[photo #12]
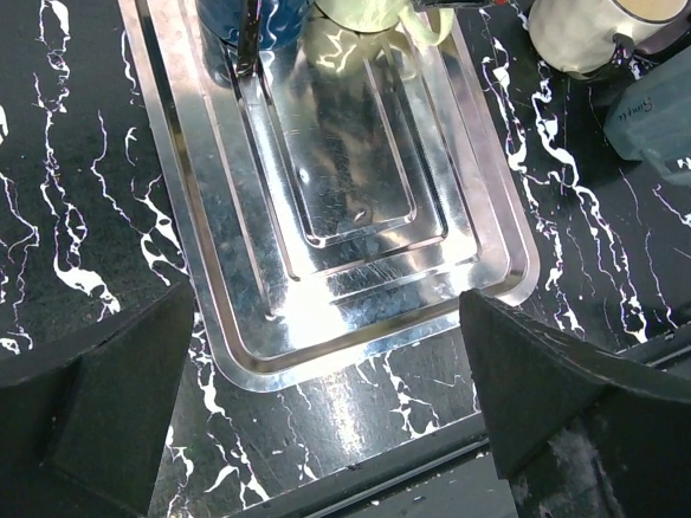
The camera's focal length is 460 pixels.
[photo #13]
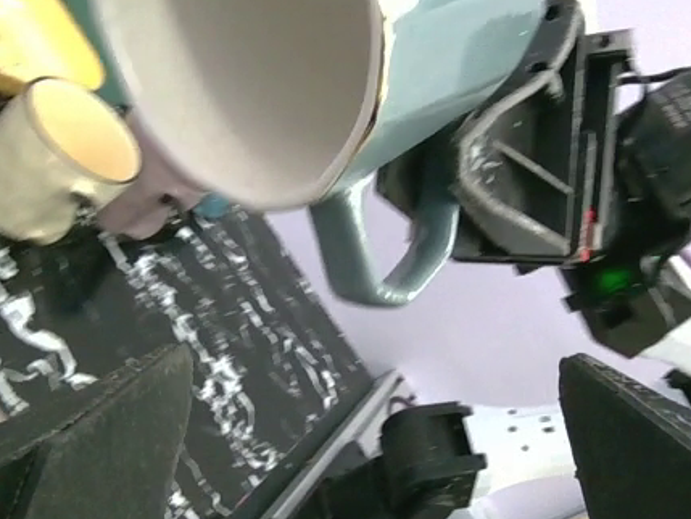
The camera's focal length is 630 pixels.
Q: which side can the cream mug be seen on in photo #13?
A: Left.
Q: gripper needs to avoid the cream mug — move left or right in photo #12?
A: Left.
